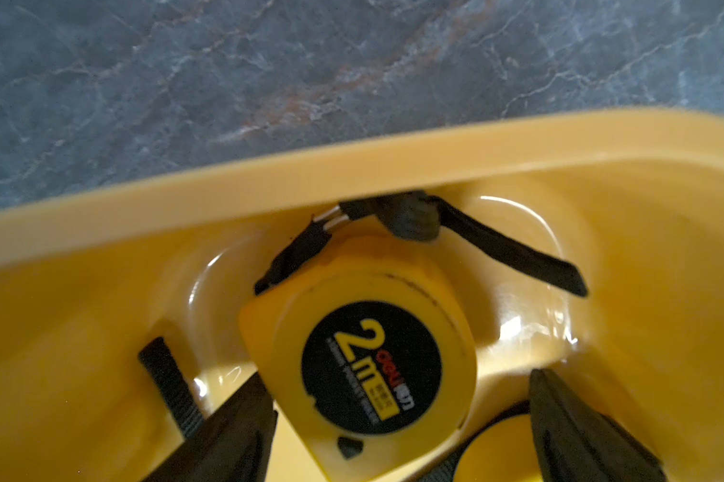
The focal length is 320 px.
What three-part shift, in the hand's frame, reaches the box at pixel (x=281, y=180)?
Left: 0.013 m, up: 0.075 m, back: 0.029 m.

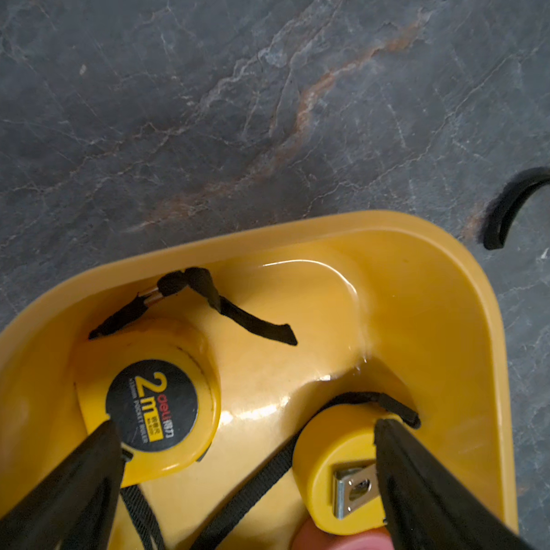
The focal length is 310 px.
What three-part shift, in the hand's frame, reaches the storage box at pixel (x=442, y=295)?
Right: 0.071 m, up: 0.030 m, forward: 0.032 m.

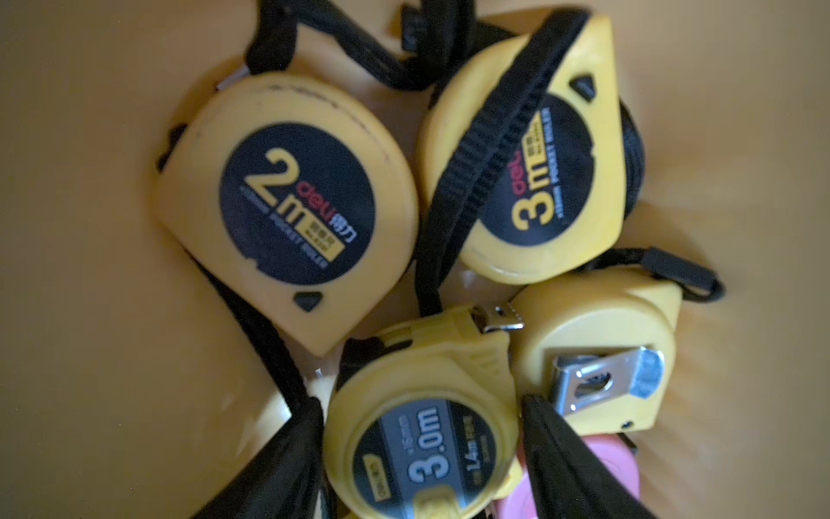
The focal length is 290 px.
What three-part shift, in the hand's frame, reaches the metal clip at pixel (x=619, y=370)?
Right: 0.063 m, up: 0.015 m, forward: 0.004 m.

